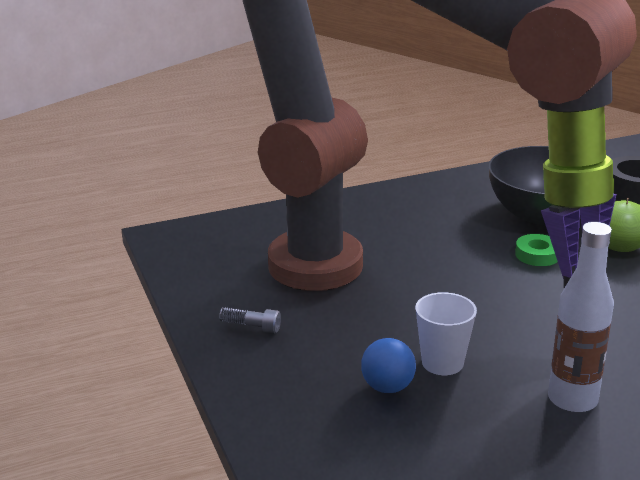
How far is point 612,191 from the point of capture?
112.5 cm

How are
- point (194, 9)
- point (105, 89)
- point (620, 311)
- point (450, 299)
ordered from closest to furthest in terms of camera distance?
point (450, 299)
point (620, 311)
point (105, 89)
point (194, 9)

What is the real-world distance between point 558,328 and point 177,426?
156.0cm

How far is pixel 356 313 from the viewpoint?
1325mm

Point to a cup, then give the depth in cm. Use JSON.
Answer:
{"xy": [444, 338], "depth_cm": 116.0}

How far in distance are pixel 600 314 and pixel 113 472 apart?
157.5cm

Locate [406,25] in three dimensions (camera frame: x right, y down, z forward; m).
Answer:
(0.464, -1.151, 5.102)

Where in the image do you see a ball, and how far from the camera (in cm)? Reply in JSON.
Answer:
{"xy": [388, 365], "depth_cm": 112.8}

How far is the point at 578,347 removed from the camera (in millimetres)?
1088

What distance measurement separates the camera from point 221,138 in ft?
13.735

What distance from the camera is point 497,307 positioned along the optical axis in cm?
133.4

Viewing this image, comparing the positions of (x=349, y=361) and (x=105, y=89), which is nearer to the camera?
(x=349, y=361)

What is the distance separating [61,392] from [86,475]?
0.357 m

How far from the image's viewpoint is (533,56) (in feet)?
3.465

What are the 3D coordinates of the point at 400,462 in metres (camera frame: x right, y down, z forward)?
(0.089, 0.247, 1.057)

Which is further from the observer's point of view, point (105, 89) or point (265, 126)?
point (105, 89)

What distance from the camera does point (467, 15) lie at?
1098 millimetres

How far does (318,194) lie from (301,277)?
125 millimetres

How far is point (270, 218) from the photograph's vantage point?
1583mm
